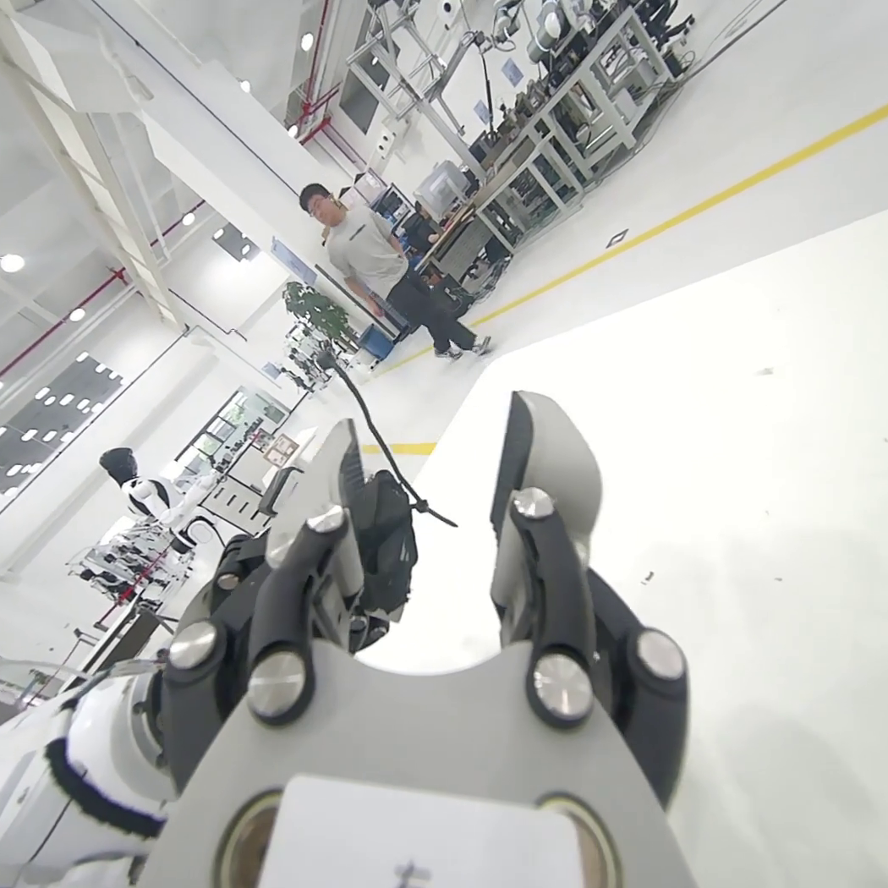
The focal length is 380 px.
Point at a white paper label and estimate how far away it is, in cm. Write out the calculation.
Position in the image: (338, 835)
Opposite edges: (273, 834), (576, 834)
Size in pixels = 576 − 273 = 303 px
Real size ≈ 3.7 cm
Depth = focal length × real size / size in pixels = 380 × 3.7 / 303 = 4.6 cm
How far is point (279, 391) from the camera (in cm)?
639.8
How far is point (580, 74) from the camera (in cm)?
300.5
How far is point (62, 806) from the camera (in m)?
0.16
